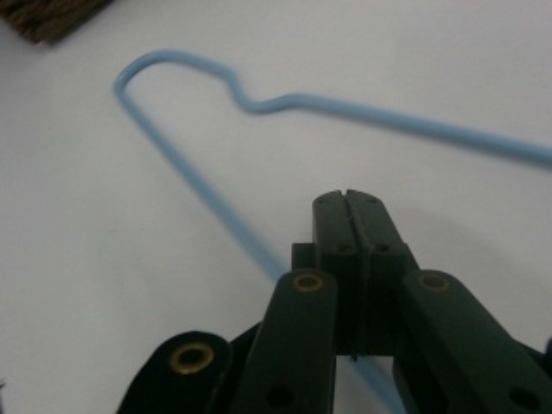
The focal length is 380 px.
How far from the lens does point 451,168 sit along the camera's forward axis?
0.116 m

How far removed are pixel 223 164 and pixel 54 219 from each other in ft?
0.255

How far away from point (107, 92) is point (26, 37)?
55 millimetres

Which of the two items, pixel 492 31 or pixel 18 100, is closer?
pixel 492 31

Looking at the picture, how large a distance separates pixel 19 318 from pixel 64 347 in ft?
0.086

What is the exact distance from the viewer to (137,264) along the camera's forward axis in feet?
0.472

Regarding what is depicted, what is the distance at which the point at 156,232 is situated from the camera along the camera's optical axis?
14.5 cm

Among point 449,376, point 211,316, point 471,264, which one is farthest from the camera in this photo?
point 211,316

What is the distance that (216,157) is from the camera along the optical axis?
14.7cm

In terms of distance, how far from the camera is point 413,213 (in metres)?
0.116

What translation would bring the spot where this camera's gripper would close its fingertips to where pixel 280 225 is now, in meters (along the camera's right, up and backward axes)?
(-0.017, 0.002, -0.018)

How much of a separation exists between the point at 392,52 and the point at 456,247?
0.076 metres

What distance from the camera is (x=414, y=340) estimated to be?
0.064m

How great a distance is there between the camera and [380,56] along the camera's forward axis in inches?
5.38

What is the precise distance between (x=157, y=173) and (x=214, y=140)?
0.087 feet

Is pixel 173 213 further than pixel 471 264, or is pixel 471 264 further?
pixel 173 213

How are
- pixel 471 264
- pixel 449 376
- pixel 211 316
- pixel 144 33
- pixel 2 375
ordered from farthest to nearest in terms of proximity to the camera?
pixel 144 33
pixel 2 375
pixel 211 316
pixel 471 264
pixel 449 376

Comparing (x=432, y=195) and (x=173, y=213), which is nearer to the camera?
(x=432, y=195)

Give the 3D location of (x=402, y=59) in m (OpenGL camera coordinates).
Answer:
(0.047, 0.054, -0.133)

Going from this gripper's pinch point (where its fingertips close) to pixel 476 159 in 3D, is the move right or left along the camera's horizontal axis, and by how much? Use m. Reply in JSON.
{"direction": "right", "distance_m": 0.045}

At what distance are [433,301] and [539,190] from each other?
0.236 ft

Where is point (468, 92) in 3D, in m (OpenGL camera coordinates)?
(0.065, 0.039, -0.122)

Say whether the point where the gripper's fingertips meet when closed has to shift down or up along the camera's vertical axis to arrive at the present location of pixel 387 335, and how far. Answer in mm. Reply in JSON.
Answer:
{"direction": "down", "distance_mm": 17}

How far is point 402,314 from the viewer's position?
66 mm

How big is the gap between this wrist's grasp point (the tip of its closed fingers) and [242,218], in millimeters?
39

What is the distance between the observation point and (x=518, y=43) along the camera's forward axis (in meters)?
0.121

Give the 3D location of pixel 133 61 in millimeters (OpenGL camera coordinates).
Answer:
(-65, 67, -178)
